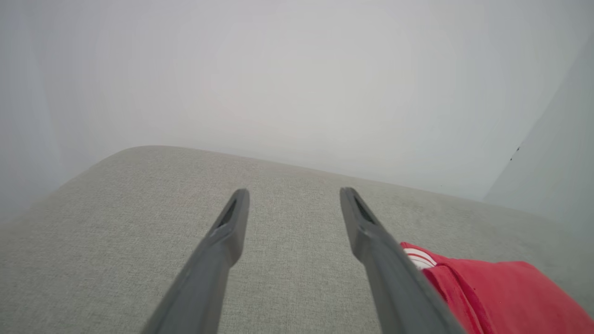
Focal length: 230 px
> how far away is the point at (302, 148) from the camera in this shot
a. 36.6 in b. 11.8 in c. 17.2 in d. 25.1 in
d
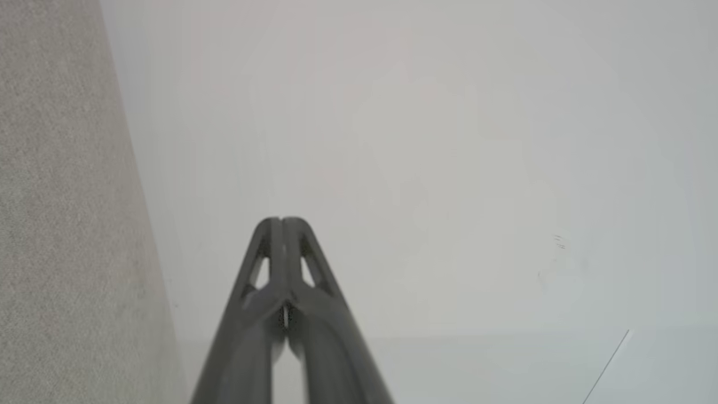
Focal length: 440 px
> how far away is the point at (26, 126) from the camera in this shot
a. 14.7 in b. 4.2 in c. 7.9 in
c
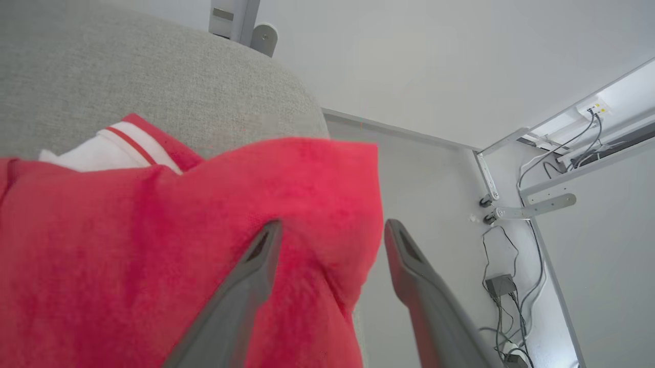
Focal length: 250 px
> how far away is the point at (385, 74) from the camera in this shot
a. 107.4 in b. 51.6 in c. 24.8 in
c
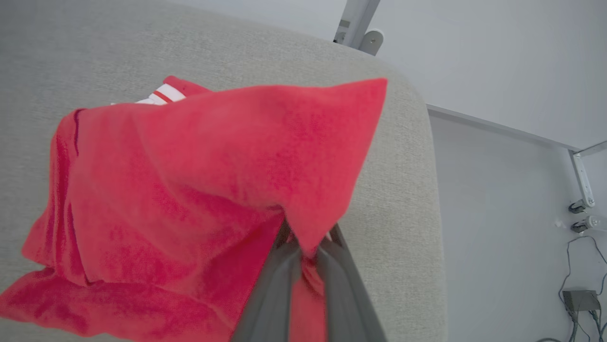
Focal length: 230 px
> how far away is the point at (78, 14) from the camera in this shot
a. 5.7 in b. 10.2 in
b
